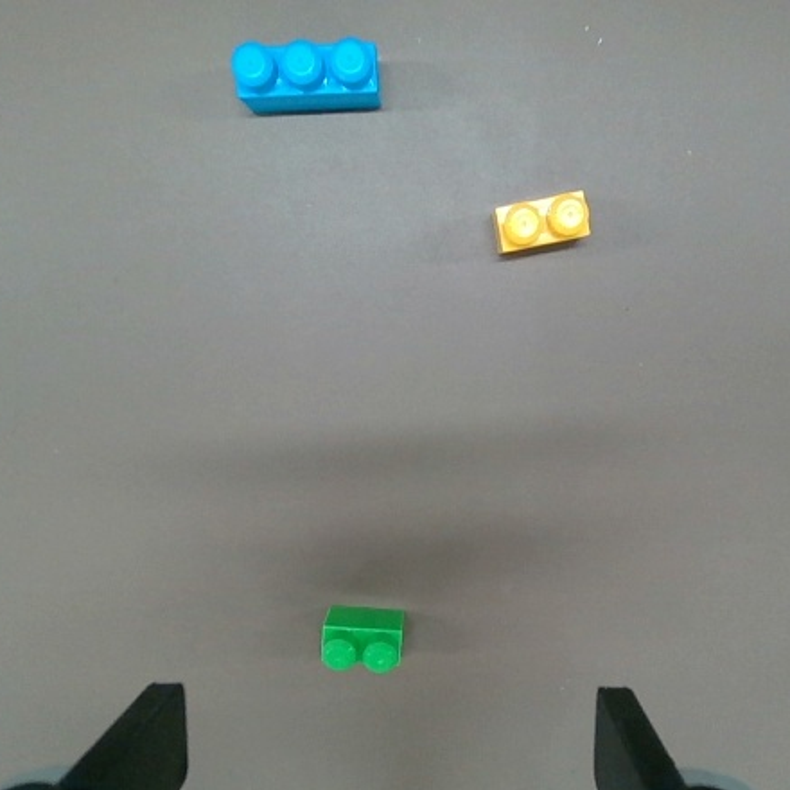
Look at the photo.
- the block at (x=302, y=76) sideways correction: 0.079 metres to the left
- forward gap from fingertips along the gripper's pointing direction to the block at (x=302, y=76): 0.314 metres
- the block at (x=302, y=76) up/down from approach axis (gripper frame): 0.273 metres up
